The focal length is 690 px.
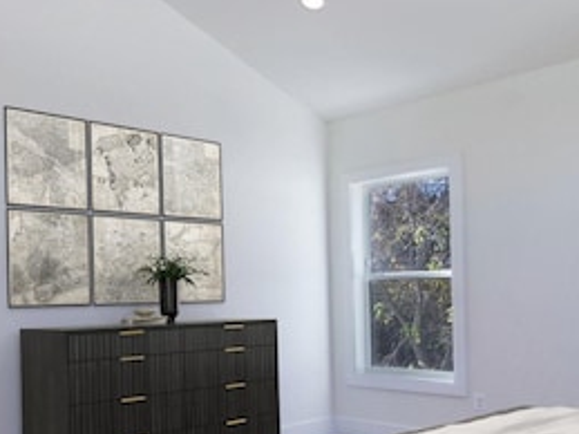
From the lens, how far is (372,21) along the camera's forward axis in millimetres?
4616

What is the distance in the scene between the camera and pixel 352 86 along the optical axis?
5.43 m

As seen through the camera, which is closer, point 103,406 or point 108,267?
point 103,406

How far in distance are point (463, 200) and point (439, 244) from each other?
37 centimetres

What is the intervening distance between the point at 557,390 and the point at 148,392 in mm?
2630

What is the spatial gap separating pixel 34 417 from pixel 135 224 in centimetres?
139

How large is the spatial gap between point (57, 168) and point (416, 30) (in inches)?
93.2

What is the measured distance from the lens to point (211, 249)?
4.83 m

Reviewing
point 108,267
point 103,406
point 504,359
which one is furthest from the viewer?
point 504,359

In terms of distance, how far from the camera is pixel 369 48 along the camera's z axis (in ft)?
16.1

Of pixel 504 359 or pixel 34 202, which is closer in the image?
pixel 34 202

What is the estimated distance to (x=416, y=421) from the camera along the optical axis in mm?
5245

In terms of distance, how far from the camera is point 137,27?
4.53 metres

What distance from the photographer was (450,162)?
5.31 meters

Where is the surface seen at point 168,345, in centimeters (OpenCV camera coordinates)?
(-69, 73, 384)

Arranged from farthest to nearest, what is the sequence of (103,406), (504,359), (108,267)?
(504,359) → (108,267) → (103,406)

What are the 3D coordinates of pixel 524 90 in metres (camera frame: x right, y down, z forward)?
(1.47, -0.79, 5.05)

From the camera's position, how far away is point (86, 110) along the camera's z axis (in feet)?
13.6

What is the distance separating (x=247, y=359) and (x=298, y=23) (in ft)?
7.17

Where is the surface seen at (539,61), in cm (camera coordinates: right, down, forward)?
(151, -94, 490)

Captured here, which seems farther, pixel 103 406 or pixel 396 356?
pixel 396 356

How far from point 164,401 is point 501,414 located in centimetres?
191

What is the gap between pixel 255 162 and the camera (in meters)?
5.30
